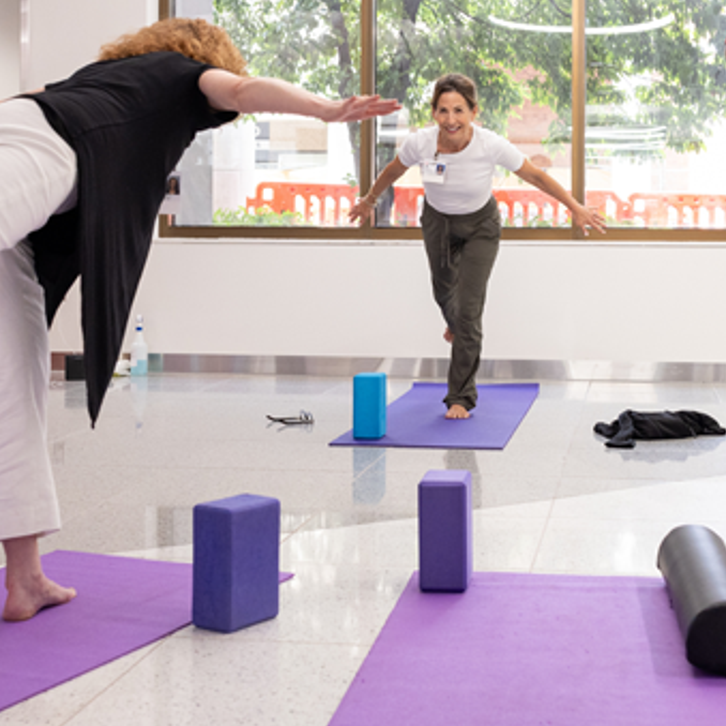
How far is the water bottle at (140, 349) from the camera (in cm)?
684.8
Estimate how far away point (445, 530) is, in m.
2.156
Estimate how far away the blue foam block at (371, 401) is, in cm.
421.1
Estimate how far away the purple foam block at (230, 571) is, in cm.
195.3
